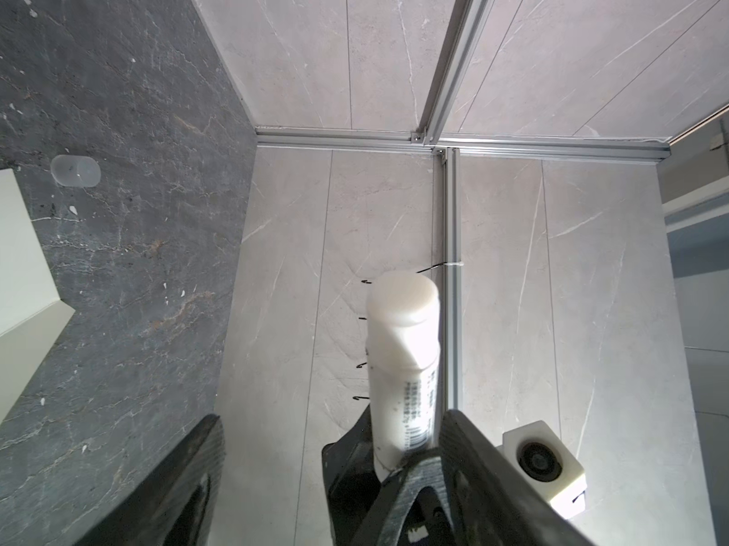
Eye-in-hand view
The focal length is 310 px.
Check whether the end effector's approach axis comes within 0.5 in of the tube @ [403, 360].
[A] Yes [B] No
[B]
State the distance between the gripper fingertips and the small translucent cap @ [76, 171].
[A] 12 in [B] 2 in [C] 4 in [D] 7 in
[A]
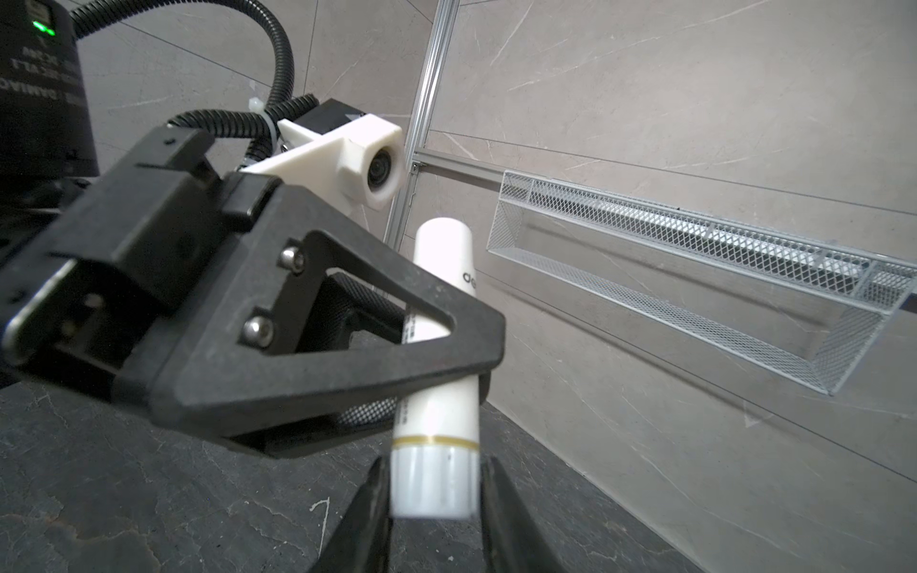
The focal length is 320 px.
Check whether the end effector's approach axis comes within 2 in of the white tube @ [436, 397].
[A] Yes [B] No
[A]
